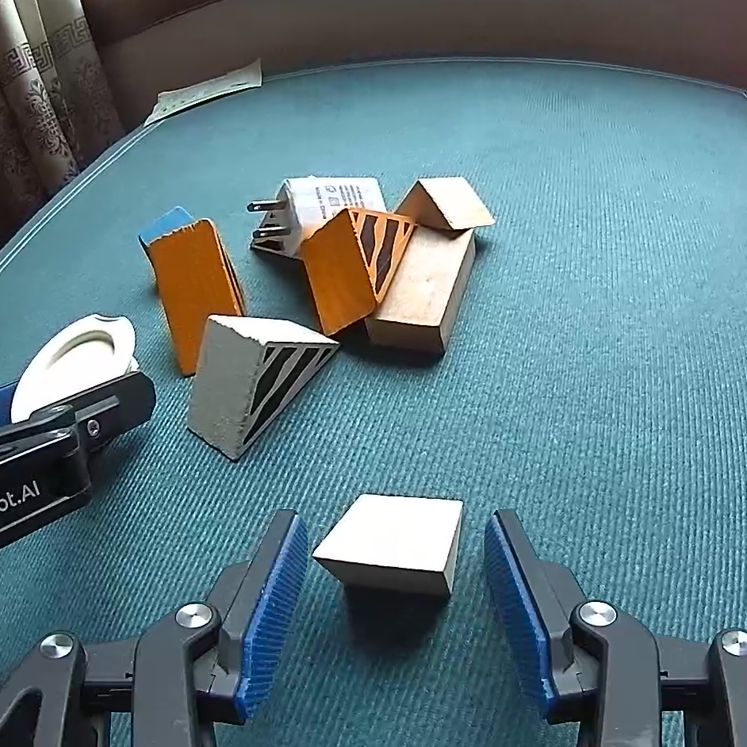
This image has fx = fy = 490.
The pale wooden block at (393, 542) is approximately 30 millimetres in width.
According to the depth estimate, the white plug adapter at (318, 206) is 185 millimetres from the camera.
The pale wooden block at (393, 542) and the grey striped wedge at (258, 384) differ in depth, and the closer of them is the pale wooden block.
